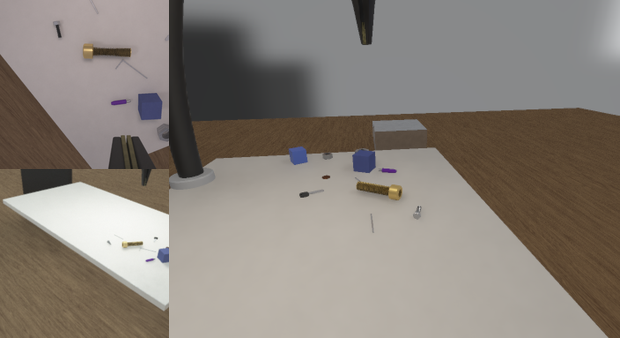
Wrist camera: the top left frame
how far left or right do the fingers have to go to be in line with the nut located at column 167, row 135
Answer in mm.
Maybe 153 mm to the right.
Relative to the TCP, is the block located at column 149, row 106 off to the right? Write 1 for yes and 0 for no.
1
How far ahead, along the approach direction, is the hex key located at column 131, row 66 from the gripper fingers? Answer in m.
The hex key located at column 131, row 66: 0.289 m.
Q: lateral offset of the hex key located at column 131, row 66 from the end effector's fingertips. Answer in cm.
Should be 4.8 cm to the right.
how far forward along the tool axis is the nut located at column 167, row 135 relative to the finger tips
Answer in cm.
Around 28.8 cm to go.
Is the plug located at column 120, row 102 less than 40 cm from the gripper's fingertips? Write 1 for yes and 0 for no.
1
